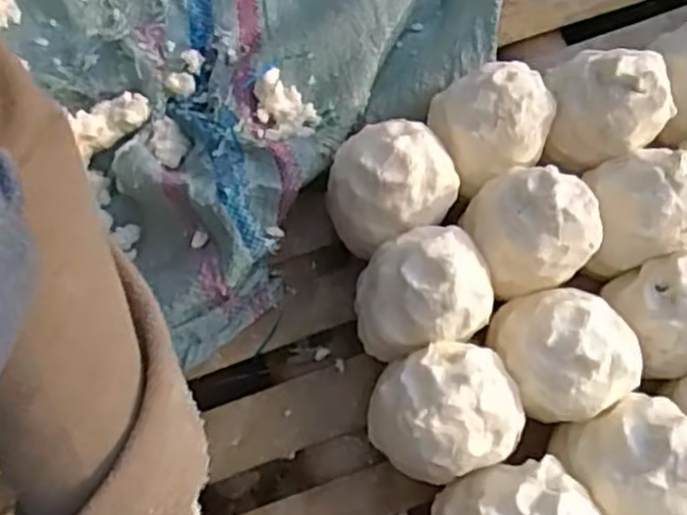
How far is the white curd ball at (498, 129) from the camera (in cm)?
51.8
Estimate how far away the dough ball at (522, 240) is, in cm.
49.4
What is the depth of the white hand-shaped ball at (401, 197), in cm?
51.2
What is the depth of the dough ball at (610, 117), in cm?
52.2
